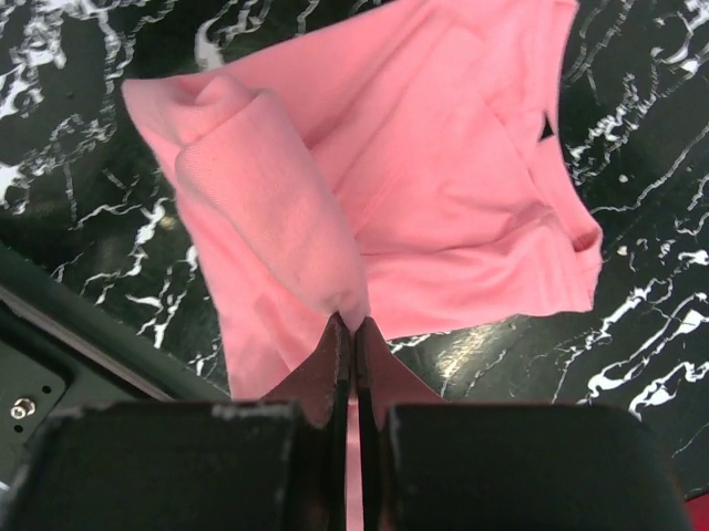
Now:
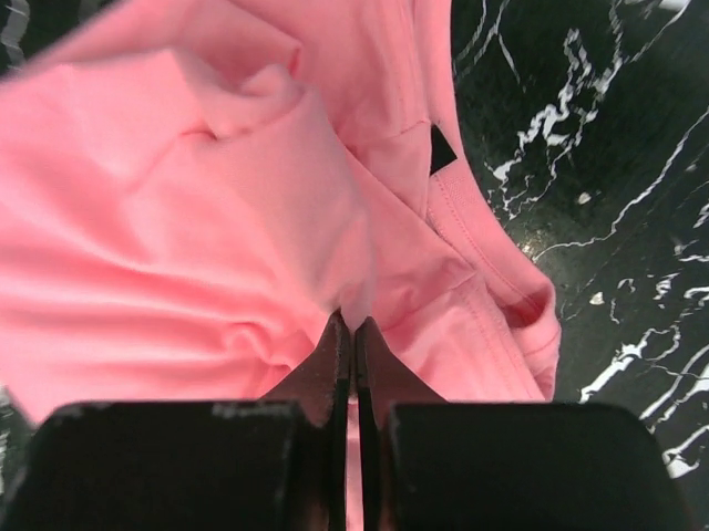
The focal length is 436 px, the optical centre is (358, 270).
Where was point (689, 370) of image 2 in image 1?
[676, 314]
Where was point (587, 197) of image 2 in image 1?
[626, 178]
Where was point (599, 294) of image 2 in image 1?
[625, 248]
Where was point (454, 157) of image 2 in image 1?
[552, 135]
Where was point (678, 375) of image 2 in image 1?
[668, 318]
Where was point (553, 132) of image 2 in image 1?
[611, 132]
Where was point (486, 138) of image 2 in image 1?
[571, 129]
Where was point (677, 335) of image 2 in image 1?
[670, 286]
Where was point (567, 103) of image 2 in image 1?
[622, 116]
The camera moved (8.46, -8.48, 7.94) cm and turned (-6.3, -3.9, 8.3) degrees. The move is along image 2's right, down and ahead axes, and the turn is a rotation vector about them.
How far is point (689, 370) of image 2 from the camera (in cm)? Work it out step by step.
Match in image 1: (676, 314)
Lens distortion: small
Without the rotation = (676, 314) rotated by (6.3, 3.9, -8.3) degrees = (724, 216)
Disparity in y = 216 − 370 = -154 px
Pixels from centre = 216 − 270 = -54 px
Depth = (focal length × move down − pixels from centre × move ahead) ÷ disparity = (436 × (-8.48) − (-54) × 7.94) ÷ (-154) = (-3697.28 − (-428.76)) ÷ (-154) = -3268.52 ÷ (-154) = 21.2 cm
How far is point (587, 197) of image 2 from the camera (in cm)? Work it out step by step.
Match in image 1: (626, 178)
Lens distortion: small
Without the rotation = (626, 178) rotated by (6.3, 3.9, -8.3) degrees = (658, 77)
Disparity in y = 77 − 197 = -120 px
Pixels from centre = 77 − 270 = -193 px
Depth = (focal length × move down − pixels from centre × move ahead) ÷ disparity = (436 × (-8.48) − (-193) × 7.94) ÷ (-120) = (-3697.28 − (-1532.42)) ÷ (-120) = -2164.86 ÷ (-120) = 18.0 cm
